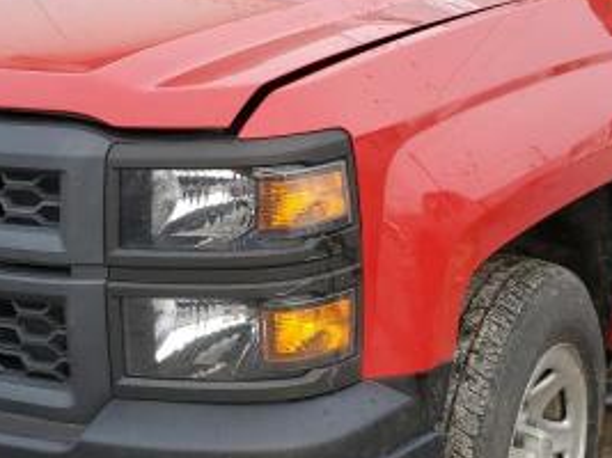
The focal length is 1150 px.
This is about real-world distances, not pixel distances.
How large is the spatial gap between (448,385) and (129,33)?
84cm

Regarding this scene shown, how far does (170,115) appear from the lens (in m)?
1.73

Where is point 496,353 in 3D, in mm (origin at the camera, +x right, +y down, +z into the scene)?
(360, 237, 2178)

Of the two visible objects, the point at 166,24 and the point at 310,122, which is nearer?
the point at 310,122

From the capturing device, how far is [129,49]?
1911 millimetres

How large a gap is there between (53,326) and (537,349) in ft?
3.22

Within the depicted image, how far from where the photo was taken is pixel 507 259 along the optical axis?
96.5 inches

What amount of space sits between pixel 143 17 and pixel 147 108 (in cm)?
51

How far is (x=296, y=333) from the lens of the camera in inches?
69.5

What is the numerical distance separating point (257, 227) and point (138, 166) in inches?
7.9

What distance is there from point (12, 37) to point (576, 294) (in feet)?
4.18

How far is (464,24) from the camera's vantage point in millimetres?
2195

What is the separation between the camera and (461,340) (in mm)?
2189

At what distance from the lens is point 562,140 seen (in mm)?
2332

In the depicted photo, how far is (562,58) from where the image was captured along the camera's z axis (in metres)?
2.45

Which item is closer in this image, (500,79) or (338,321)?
(338,321)

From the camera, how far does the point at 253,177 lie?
5.69ft

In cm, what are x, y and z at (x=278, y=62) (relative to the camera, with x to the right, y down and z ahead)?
(-4, -27, 185)

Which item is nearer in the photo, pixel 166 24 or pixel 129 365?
pixel 129 365

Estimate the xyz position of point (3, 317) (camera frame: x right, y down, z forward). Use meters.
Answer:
(-0.49, 0.14, 1.87)

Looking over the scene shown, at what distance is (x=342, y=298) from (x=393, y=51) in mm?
461
